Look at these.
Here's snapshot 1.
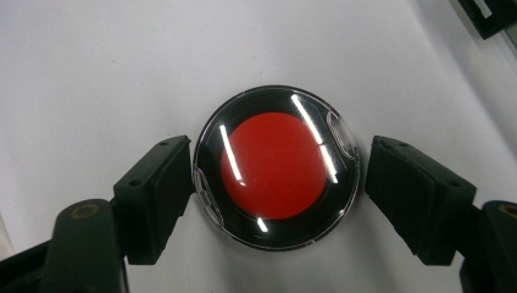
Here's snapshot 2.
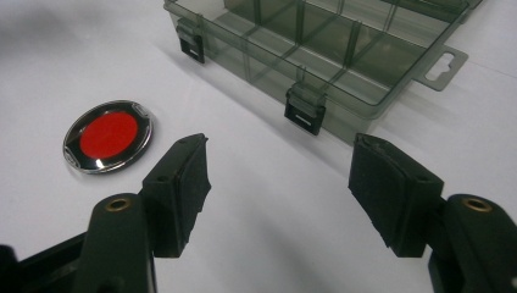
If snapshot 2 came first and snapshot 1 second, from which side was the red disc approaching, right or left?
left
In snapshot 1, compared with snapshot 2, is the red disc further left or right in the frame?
right
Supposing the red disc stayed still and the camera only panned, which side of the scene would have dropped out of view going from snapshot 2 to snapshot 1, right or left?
right
